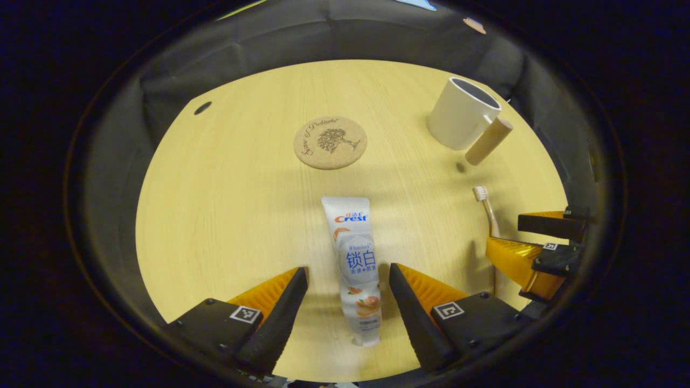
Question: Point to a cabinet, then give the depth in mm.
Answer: not in frame

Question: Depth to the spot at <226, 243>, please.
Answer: about 152 mm

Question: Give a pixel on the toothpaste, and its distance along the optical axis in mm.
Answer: <353, 264>, 128 mm

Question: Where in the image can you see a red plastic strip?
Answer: no red plastic strip in this image

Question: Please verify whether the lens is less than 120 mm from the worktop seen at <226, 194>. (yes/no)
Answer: no

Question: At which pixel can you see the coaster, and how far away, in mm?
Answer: <330, 141>, 192 mm

